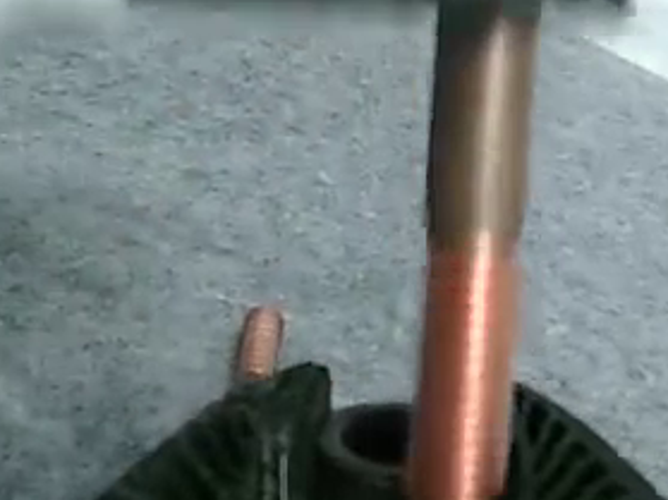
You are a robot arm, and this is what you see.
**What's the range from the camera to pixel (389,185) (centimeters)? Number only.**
34.4

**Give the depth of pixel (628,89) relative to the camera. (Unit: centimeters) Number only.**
42.8

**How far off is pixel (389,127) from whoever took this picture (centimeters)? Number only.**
36.9

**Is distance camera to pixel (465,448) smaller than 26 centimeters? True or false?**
true

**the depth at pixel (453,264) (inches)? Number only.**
4.1

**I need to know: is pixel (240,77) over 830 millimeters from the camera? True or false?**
false

